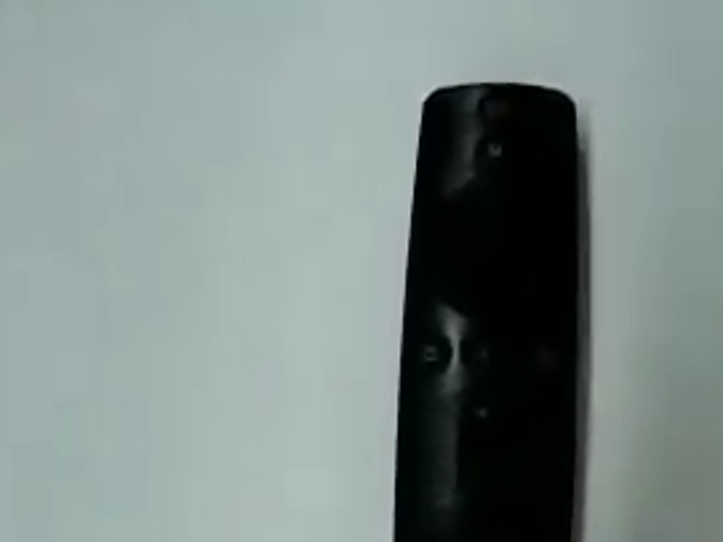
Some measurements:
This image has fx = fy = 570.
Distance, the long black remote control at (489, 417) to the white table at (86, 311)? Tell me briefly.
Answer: About 124 millimetres, straight-line.
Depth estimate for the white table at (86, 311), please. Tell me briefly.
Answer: Looks like 159 millimetres.
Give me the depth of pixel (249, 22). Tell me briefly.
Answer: Pixel (249, 22) sits about 175 millimetres away.
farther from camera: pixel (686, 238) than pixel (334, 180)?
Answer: nope
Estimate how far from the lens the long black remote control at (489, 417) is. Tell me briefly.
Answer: That's 104 millimetres.
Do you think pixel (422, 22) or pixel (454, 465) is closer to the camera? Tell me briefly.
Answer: Pixel (454, 465) sits closer.
